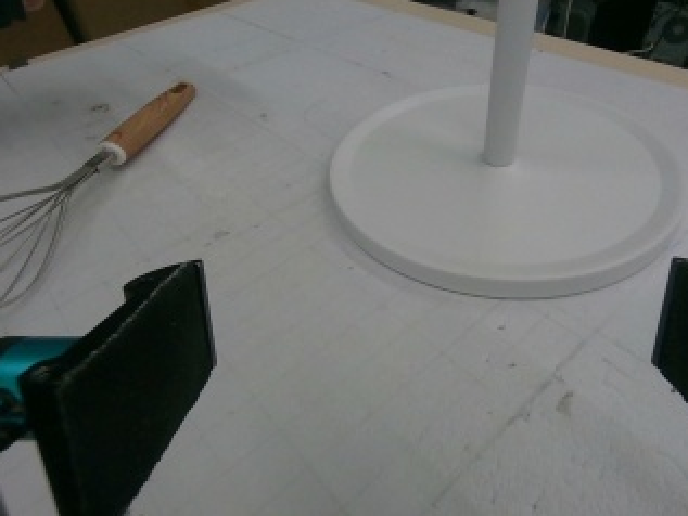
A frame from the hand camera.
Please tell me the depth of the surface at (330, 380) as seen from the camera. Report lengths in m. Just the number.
0.198

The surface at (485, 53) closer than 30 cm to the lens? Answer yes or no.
No

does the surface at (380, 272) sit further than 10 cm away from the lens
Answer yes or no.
Yes

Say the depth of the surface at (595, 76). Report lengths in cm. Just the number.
37.3

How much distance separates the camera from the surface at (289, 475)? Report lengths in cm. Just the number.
17.1

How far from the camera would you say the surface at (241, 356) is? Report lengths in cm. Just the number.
21.1

